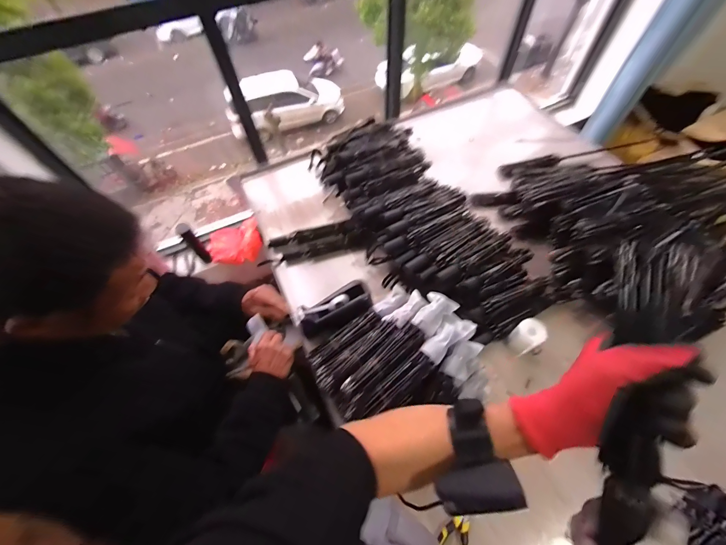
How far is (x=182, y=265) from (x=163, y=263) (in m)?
0.084

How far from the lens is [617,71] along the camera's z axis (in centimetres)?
167.9

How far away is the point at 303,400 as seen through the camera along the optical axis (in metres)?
0.710

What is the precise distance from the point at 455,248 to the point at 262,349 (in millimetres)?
538

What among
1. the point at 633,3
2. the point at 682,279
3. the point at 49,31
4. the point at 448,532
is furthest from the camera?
the point at 633,3

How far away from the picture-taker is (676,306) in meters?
0.661

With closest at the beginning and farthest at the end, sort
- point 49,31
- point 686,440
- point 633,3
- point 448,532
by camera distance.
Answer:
point 686,440 → point 448,532 → point 49,31 → point 633,3

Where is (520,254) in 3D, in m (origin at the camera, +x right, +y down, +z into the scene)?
(0.438, -0.049, 0.864)

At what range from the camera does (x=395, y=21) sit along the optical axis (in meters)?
1.130

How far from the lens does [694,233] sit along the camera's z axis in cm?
69.8

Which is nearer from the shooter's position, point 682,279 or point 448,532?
point 448,532

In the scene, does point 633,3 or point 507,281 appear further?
point 633,3

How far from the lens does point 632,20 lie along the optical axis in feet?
5.074

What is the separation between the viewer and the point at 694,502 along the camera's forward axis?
595mm

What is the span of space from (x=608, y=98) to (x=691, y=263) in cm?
142.3

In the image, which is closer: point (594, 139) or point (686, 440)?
point (686, 440)

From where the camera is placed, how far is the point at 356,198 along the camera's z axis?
0.931 meters

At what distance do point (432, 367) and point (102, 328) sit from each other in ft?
1.770

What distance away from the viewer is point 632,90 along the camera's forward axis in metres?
1.516

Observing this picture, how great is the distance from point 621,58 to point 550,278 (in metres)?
1.669

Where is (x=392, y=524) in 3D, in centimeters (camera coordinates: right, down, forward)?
(3.8, 32.5, 40.1)

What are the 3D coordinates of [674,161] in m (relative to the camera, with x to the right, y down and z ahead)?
(0.934, -0.334, 0.931)

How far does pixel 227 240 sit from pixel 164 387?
969 mm
